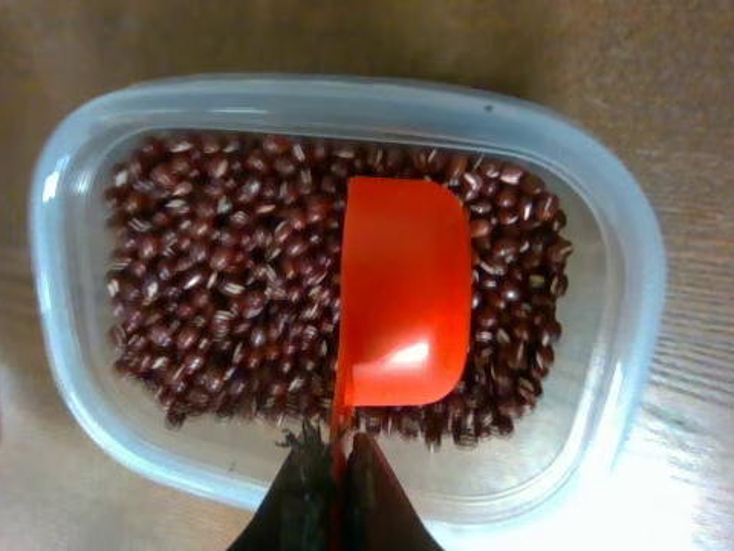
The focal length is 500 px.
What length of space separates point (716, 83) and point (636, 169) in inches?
1.28

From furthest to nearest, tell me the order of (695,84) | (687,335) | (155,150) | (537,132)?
1. (687,335)
2. (695,84)
3. (155,150)
4. (537,132)

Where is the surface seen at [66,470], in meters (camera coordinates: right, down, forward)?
(-0.168, 0.109, 0.267)

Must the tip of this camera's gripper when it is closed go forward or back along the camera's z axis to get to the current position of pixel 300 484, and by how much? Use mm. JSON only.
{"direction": "back", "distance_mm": 24}

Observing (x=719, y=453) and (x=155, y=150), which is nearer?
(x=155, y=150)

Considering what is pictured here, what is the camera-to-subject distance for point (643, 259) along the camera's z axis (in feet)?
0.351

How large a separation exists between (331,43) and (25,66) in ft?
0.442

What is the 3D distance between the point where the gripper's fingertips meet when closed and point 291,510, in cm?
3.3

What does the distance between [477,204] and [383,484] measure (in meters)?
0.093

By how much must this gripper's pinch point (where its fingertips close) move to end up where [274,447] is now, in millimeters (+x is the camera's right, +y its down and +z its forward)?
(-26, 22, 66)

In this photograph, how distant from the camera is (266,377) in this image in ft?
0.525

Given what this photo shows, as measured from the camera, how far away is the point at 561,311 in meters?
0.157

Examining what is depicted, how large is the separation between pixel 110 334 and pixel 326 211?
0.080 metres

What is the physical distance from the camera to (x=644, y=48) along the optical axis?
159 mm

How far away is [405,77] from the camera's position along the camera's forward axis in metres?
0.174

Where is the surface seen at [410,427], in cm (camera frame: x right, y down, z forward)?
(1.4, 4.9, 16.2)

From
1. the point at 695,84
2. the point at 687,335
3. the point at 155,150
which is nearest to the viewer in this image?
the point at 155,150

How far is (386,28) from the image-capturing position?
171 millimetres

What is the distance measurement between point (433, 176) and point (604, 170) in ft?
0.164

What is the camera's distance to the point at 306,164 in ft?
0.468

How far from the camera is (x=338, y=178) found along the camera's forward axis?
5.61 inches

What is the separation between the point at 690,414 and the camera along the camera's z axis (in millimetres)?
189

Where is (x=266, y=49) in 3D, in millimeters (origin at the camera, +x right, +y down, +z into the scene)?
(-37, -83, 180)

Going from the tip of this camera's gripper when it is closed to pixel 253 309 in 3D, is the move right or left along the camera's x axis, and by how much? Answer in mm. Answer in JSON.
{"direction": "left", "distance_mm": 31}

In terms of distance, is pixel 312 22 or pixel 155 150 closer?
pixel 155 150

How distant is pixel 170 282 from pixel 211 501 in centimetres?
15.3

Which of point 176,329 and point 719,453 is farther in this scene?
point 719,453
